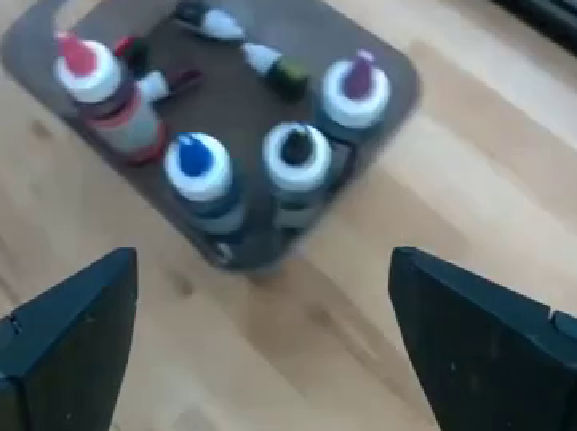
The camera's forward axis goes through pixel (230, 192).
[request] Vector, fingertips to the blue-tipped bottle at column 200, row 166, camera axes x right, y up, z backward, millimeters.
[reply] (-22, 27, -114)
